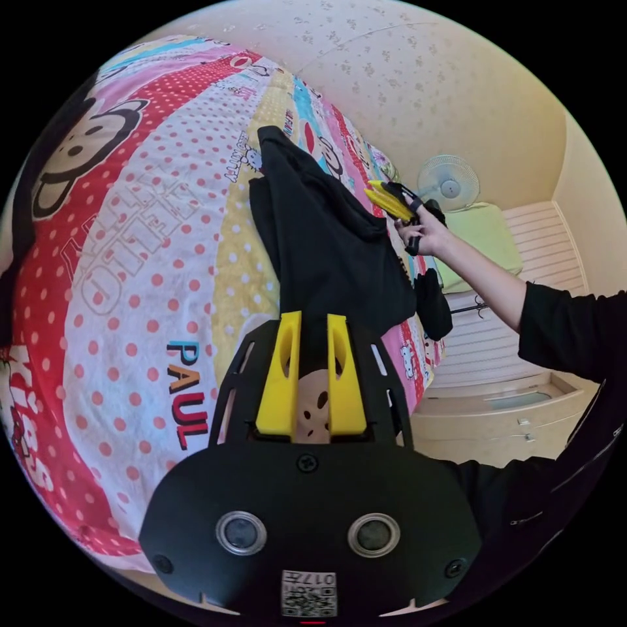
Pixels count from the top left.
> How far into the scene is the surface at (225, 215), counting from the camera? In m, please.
0.15 m
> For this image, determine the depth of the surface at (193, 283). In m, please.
0.13 m
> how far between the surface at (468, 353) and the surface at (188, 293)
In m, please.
2.98 m
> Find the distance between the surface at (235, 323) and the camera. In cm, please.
15 cm
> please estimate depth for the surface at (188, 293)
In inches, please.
5 in
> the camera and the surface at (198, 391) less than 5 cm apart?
no
